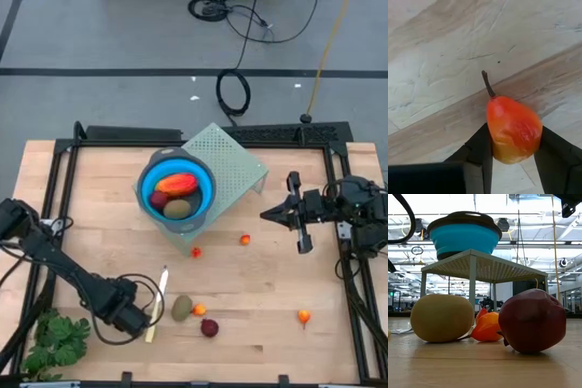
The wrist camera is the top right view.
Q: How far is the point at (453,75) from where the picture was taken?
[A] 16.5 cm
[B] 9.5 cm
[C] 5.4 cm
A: [B] 9.5 cm
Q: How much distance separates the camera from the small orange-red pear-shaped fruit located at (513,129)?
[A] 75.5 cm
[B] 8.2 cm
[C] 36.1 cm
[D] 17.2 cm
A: [B] 8.2 cm
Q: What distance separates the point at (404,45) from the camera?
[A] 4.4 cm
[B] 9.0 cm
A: [B] 9.0 cm
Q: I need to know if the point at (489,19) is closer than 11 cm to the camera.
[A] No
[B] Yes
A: [B] Yes
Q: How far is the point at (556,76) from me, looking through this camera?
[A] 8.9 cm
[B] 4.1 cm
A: [A] 8.9 cm
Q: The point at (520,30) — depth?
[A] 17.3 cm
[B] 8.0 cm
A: [B] 8.0 cm
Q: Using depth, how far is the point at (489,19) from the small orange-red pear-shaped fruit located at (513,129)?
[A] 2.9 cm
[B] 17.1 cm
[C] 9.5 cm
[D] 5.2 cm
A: [D] 5.2 cm
